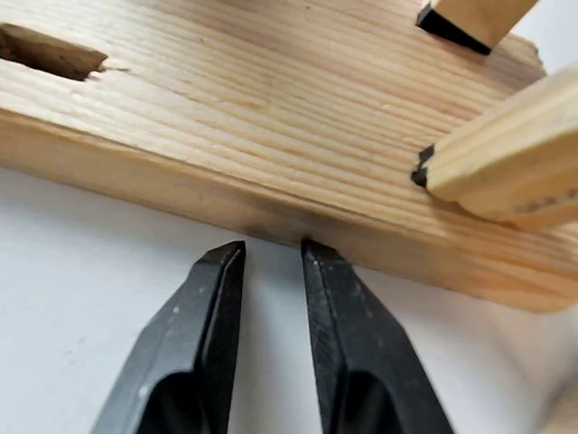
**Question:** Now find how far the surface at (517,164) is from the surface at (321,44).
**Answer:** Straight line: 84mm.

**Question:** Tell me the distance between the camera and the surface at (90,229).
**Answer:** Approximately 93mm.

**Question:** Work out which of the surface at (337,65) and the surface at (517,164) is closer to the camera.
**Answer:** The surface at (517,164), it seems.

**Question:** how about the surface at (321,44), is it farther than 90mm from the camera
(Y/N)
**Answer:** Y

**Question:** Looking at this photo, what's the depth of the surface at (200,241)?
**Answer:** 98mm, roughly.

